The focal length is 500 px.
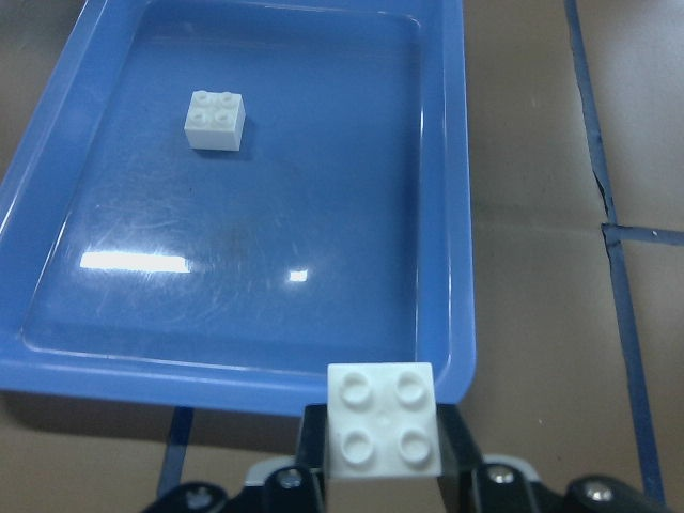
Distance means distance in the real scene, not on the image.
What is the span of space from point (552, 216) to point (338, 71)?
0.18 m

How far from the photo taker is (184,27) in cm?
37.3

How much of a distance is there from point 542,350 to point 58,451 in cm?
25.4

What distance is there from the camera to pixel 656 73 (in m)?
0.36

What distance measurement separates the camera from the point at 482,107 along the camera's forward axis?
34.3 centimetres

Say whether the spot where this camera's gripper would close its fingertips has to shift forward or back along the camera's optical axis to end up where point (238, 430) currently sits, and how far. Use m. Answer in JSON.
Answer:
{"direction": "forward", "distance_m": 0.089}

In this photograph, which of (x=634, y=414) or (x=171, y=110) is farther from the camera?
(x=171, y=110)

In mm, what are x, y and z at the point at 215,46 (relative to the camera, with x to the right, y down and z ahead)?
(-94, -156, 365)

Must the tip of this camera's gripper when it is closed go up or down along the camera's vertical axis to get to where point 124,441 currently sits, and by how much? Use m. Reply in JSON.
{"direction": "down", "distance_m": 0.034}

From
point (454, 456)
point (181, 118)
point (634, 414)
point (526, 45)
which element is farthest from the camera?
point (526, 45)

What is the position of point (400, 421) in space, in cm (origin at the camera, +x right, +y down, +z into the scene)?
(1.7, 4.8, 14.7)

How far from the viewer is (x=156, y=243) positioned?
29.2cm

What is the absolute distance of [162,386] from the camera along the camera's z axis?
22.9cm

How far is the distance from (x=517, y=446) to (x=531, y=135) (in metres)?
0.20

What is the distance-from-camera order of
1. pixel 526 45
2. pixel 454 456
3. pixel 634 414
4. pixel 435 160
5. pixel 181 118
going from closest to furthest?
1. pixel 454 456
2. pixel 634 414
3. pixel 435 160
4. pixel 181 118
5. pixel 526 45

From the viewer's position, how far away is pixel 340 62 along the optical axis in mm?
361

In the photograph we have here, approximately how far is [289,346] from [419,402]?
12.9 centimetres

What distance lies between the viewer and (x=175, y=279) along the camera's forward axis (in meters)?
0.28

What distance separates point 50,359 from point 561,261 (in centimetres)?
28.4

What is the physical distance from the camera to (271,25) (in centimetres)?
37.6

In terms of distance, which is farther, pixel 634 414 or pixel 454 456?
pixel 634 414

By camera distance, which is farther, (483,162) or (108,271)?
(483,162)

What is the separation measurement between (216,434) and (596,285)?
8.86 inches

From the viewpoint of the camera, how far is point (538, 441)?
24.9cm

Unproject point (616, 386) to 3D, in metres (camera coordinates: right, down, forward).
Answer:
(0.144, 0.068, 0.262)

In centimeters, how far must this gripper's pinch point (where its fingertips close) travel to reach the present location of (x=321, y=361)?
10.6

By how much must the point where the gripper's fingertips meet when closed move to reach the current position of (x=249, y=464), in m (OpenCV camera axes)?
(-0.058, 0.043, 0.082)
